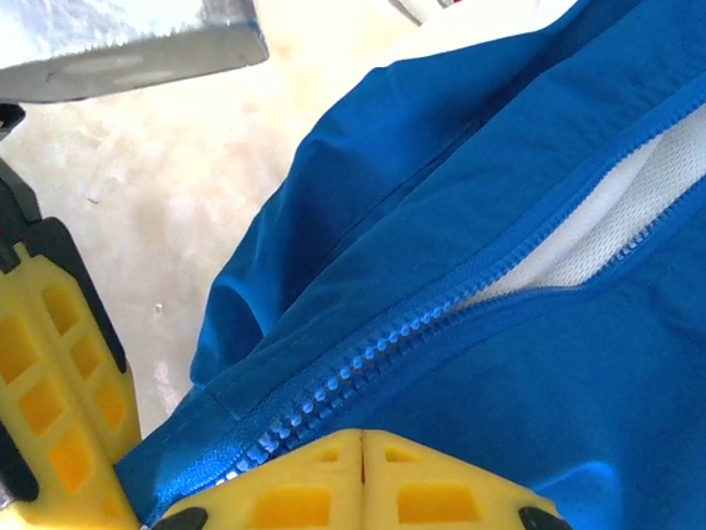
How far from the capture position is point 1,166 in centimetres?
10.3

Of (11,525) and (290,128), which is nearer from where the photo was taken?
(11,525)

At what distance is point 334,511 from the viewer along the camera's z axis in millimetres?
63

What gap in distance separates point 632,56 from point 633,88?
1.3 centimetres

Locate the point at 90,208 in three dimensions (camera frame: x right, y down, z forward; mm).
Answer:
(-128, -27, 237)

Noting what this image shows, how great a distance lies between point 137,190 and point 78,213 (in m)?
0.030

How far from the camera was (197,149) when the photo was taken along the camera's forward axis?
0.793 ft

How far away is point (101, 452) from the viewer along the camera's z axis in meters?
0.097

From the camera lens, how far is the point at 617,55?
15.1cm

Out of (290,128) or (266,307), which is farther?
(290,128)

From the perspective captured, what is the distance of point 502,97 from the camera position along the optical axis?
19.1cm

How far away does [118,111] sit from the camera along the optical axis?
25.3cm

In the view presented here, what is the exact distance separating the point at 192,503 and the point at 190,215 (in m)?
0.182

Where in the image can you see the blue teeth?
(369, 366)

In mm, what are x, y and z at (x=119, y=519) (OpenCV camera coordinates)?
(-46, 50, 95)

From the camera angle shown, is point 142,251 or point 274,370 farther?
point 142,251

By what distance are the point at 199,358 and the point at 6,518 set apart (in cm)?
10.9

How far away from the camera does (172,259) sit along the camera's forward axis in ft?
0.736
